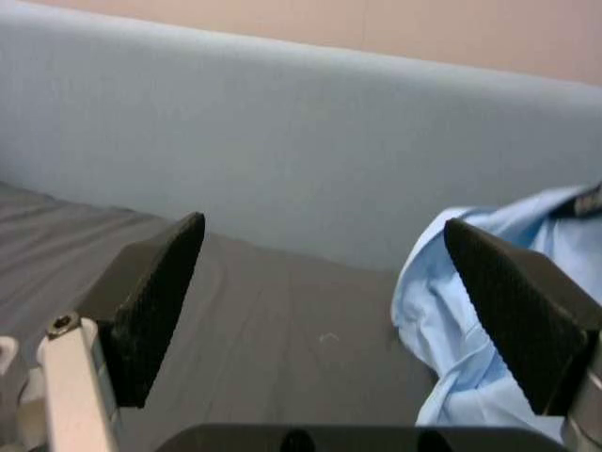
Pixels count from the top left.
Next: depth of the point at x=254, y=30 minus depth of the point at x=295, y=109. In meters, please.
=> About 0.110 meters.
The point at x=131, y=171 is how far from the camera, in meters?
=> About 0.782 meters.
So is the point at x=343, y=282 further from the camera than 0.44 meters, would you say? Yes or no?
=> Yes.
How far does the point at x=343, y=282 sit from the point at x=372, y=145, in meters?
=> About 0.249 meters.
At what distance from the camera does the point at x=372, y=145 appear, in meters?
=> About 0.694 meters.
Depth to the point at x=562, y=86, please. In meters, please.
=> About 0.652 meters.
